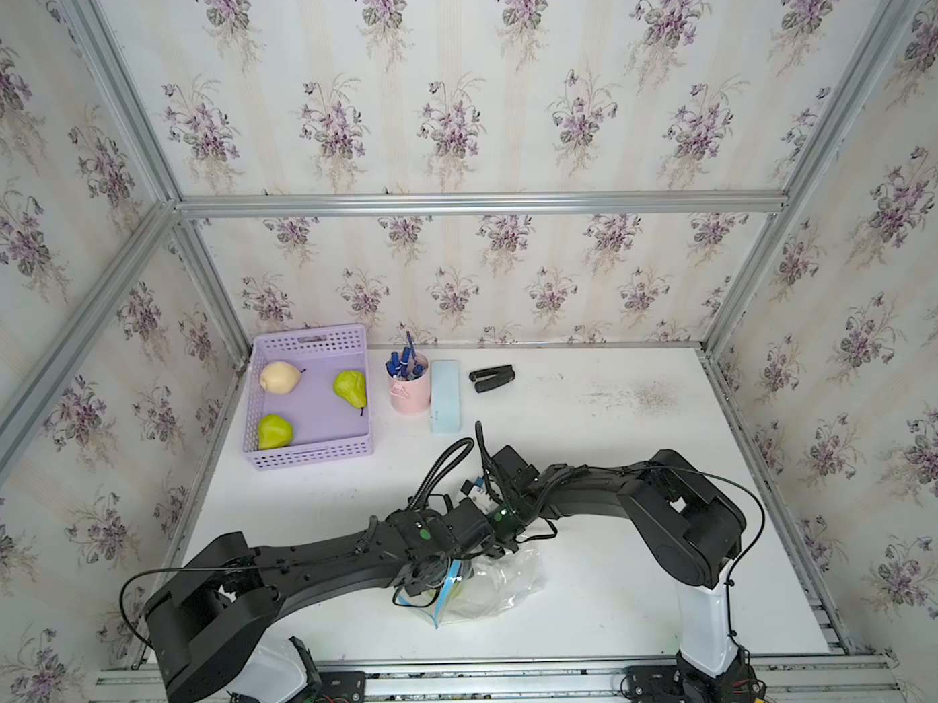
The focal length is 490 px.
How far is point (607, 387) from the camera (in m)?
1.158
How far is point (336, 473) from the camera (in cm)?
100.6
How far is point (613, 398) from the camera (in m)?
1.134
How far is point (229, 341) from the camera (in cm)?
120.5
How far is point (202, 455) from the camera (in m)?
1.079
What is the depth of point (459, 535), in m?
0.655
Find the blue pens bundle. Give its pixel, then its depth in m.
(406, 365), 1.074 m
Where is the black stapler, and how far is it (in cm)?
(492, 377), 113.4 cm
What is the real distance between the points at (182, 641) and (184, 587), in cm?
4.5
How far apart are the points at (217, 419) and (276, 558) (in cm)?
78.5
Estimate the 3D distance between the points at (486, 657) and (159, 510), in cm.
66.4
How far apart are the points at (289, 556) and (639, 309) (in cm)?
101.4
